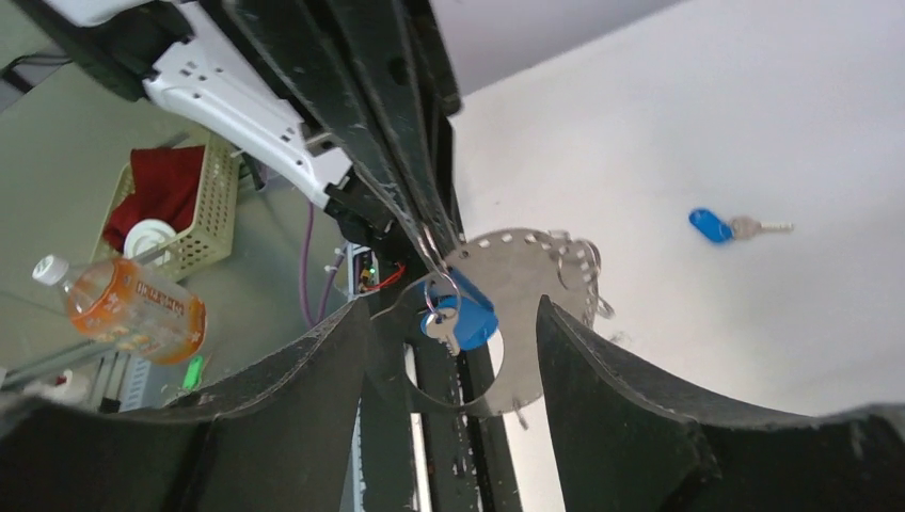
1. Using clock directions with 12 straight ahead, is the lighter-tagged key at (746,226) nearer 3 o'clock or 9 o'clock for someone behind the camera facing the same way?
3 o'clock
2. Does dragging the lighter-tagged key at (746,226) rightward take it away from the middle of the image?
yes
